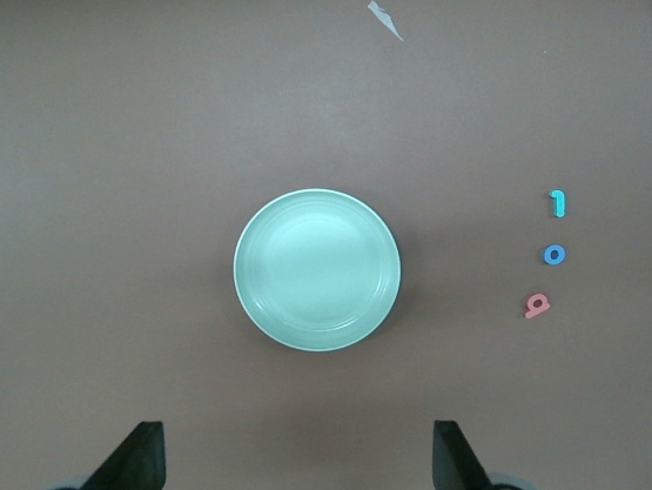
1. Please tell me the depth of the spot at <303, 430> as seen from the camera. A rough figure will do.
60 cm
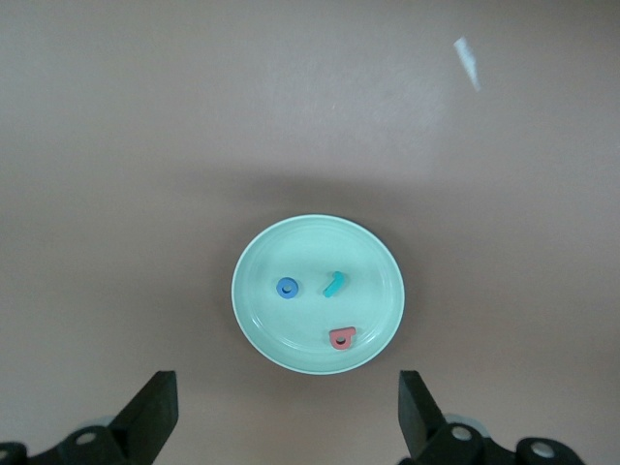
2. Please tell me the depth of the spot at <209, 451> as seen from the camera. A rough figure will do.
53 cm
